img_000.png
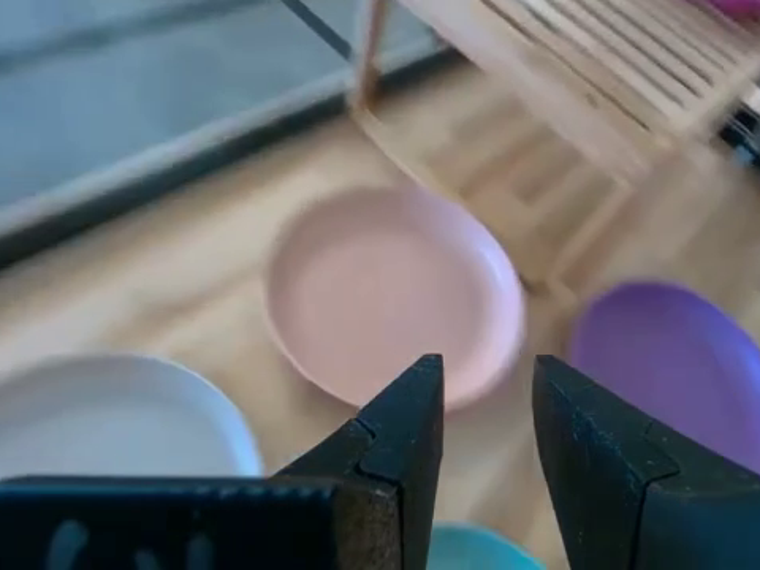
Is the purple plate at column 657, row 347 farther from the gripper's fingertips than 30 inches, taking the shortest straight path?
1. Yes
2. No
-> 2
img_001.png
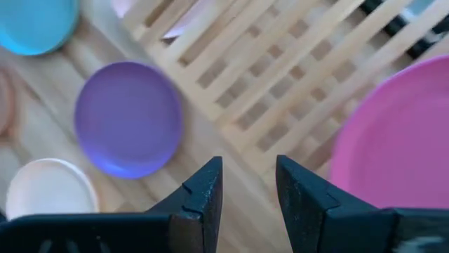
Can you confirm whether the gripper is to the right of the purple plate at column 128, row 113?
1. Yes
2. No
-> 1
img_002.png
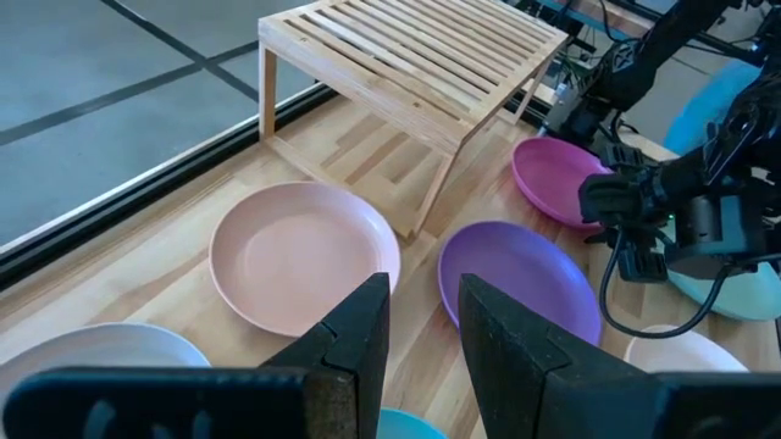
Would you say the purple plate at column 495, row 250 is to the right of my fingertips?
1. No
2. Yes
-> 2
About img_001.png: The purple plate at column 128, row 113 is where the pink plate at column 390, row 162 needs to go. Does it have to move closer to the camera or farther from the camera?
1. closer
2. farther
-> 2
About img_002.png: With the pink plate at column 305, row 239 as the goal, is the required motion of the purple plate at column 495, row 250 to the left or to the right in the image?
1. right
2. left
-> 2
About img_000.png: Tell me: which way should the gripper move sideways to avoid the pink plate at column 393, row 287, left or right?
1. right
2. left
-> 1
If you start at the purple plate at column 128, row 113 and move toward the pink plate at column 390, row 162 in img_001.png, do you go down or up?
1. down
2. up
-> 1
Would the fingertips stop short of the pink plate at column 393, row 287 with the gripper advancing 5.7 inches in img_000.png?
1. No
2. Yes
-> 2
